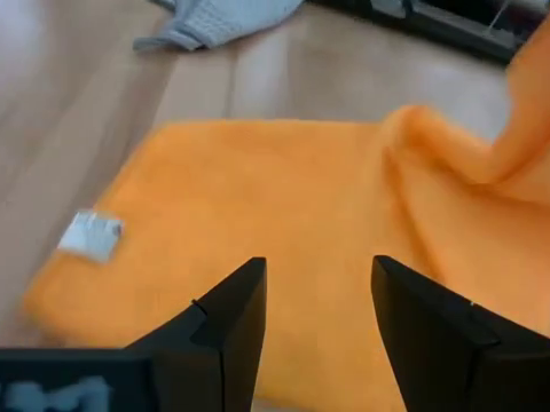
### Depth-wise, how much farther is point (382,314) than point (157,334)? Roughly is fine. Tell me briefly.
Taking point (157,334) as the reference, point (382,314) is farther away by 3 cm.

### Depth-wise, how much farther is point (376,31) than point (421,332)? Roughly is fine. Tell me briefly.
Taking point (421,332) as the reference, point (376,31) is farther away by 42 cm.

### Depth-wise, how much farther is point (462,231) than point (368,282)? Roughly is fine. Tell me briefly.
Taking point (368,282) as the reference, point (462,231) is farther away by 4 cm.

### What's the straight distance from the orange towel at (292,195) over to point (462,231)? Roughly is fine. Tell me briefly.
From the orange towel at (292,195) to point (462,231) it is 11 cm.

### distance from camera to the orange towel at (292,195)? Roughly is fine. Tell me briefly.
Measured from the camera, the orange towel at (292,195) is 22 cm away.

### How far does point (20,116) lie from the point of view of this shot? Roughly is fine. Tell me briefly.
In camera coordinates, point (20,116) has a depth of 20 cm.

